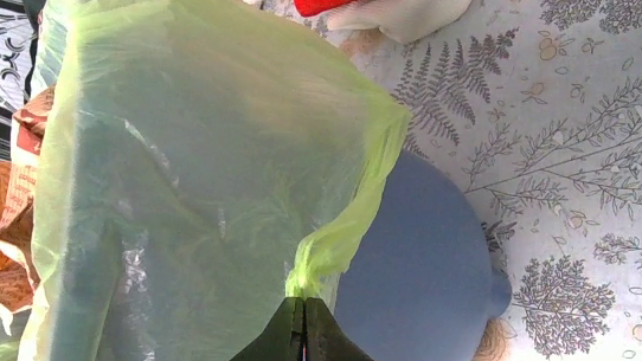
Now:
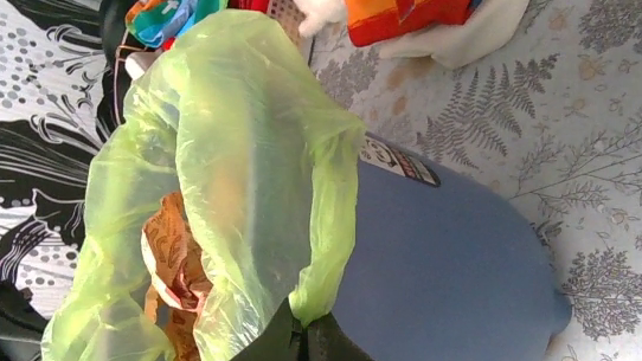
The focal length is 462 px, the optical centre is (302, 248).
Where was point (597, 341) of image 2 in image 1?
[549, 360]
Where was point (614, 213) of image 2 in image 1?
[572, 216]
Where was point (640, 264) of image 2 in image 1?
[598, 276]
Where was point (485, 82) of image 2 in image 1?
[437, 60]
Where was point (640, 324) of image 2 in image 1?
[595, 344]
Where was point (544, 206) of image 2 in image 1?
[497, 204]
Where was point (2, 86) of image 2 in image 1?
out of view
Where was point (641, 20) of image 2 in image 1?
out of view
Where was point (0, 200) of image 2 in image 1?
out of view
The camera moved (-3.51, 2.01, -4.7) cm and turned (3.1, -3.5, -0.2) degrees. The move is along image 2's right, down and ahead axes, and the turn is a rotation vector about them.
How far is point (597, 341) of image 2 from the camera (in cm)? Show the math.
Same point in image 1: (549, 360)
Lens distortion: small
With the camera's turn undone = (549, 360) rotated by (-3.1, 3.5, 0.2) degrees = (590, 392)
Parallax in y = 392 - 341 = 51 px
Pixels from centre = 392 - 248 = 144 px
Depth = (focal length · move down - pixels from centre · move ahead) / parallax = (462 · 2.01 - 144 · (-4.7)) / 51 = (928.62 - (-676.8)) / 51 = 1605.42 / 51 = 31.5 cm
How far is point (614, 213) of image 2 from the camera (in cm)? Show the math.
Same point in image 1: (572, 216)
Lens distortion: small
With the camera's turn undone = (572, 216) rotated by (-3.1, 3.5, 0.2) degrees = (611, 241)
Parallax in y = 241 - 213 = 28 px
Pixels from centre = 241 - 248 = -7 px
Depth = (focal length · move down - pixels from centre · move ahead) / parallax = (462 · 2.01 - (-7) · (-4.7)) / 28 = (928.62 - 32.9) / 28 = 895.72 / 28 = 32.0 cm
